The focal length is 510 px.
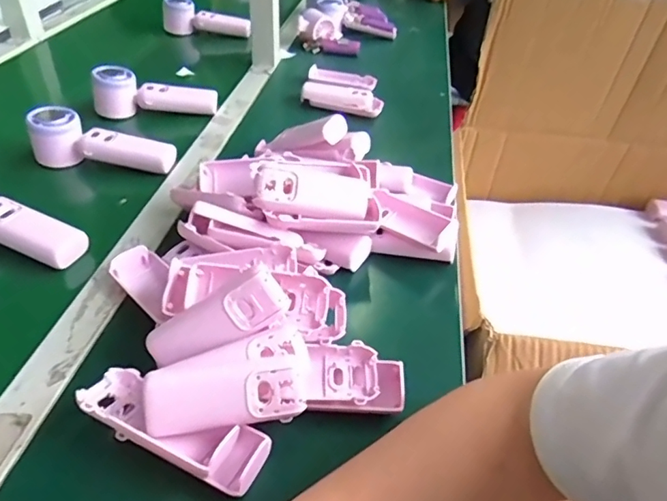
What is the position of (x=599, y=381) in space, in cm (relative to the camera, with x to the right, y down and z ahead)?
(14.0, 6.9, 27.2)

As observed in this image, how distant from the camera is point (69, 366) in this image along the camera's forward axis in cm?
40.0

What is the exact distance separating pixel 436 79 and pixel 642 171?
1.187 ft

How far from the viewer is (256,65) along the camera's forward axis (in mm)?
872

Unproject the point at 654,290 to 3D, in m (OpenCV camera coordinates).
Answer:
(0.434, 0.054, 0.696)

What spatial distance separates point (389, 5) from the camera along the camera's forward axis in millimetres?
1356

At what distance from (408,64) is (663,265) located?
0.541 m

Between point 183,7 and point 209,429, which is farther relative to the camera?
point 183,7

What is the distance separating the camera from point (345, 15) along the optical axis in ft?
3.312

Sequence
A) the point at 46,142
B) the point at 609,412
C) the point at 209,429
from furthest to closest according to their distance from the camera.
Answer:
the point at 46,142, the point at 209,429, the point at 609,412

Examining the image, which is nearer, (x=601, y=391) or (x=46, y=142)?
(x=601, y=391)

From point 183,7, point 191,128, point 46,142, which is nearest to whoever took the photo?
point 46,142

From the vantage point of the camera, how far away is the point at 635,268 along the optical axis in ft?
2.411

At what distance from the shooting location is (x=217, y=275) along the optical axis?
400 millimetres

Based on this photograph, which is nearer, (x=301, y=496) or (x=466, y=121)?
(x=301, y=496)

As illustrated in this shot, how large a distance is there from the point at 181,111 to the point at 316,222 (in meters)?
0.360

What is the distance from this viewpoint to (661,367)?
0.251 metres

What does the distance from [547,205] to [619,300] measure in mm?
183

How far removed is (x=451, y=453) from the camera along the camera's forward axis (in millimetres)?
304

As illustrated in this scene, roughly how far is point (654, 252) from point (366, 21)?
2.205 feet

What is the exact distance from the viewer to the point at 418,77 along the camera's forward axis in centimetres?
92.2

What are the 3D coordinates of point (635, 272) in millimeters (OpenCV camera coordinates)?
(429, 31, 730)

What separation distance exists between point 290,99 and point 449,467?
66.9 centimetres
